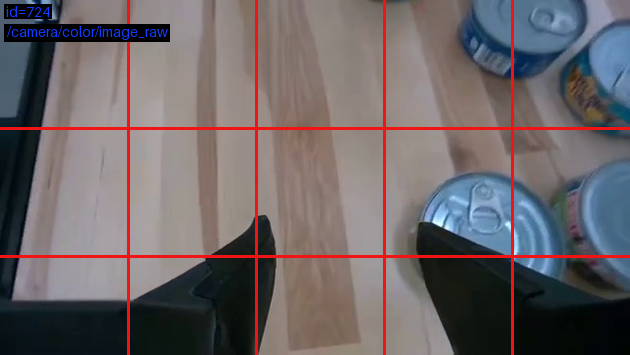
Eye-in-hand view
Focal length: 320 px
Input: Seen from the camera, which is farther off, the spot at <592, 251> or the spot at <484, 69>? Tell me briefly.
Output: The spot at <484, 69> is the farther one.
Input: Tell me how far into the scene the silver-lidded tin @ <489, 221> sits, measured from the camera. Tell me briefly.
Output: I'd say 7.8 in.
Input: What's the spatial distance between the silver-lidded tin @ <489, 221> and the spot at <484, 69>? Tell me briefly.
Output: It's about 5.6 in.
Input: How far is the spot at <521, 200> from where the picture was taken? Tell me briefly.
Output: Somewhere near 7.9 in.
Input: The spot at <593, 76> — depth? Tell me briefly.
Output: The depth is 9.0 in.
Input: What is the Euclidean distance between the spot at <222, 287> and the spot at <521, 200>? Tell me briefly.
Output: Somewhere around 7.9 in.
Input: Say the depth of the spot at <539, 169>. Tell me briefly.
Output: 9.4 in, roughly.
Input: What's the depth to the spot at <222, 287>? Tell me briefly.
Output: That's 2.5 in.
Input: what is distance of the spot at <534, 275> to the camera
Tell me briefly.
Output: Its depth is about 2.6 in.
